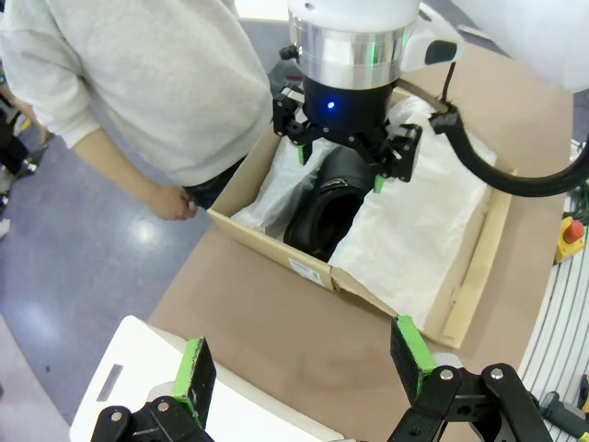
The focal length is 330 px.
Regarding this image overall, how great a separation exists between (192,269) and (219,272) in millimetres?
55

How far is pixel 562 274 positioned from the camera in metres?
0.55

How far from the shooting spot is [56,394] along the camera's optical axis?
1504mm

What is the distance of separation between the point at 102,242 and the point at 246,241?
174.7cm

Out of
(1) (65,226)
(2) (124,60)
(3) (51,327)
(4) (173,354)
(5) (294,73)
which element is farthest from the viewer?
(1) (65,226)

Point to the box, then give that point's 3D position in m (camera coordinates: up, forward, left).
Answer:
(275, 248), at (-0.029, 0.455, 0.027)

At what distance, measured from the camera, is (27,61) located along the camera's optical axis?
13.92 inches

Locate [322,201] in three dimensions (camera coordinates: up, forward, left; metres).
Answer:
(0.037, 0.490, -0.040)

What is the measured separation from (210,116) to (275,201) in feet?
0.91

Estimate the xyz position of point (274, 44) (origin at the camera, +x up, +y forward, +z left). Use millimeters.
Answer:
(1259, 2084, 144)

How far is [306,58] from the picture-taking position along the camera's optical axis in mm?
207

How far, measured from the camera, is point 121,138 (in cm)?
222.5

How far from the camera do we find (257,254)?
1.905ft

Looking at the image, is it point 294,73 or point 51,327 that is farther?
point 51,327

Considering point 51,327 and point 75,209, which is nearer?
point 51,327

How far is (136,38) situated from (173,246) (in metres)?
1.42

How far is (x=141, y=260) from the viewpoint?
1753 mm

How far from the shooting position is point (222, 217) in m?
0.48
